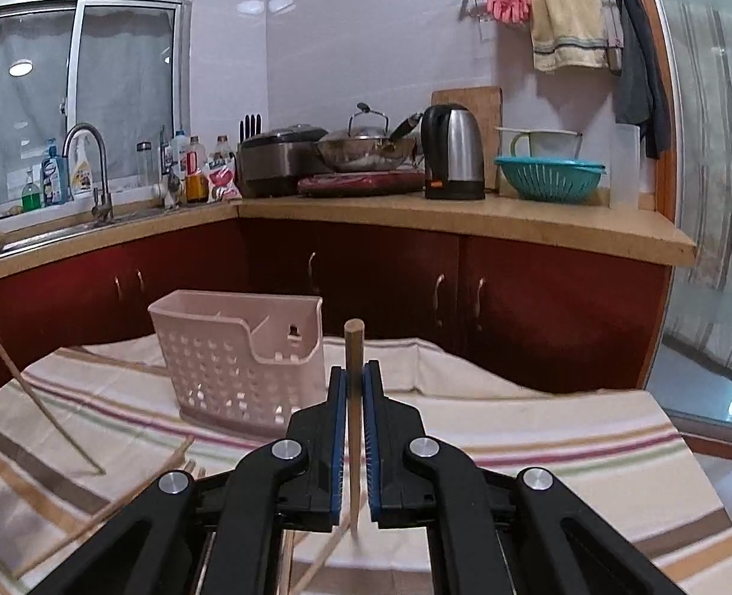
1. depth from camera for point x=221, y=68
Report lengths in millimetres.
1418 mm
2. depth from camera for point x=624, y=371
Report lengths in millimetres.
511 mm
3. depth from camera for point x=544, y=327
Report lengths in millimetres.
590 mm
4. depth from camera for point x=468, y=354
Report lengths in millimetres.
703 mm
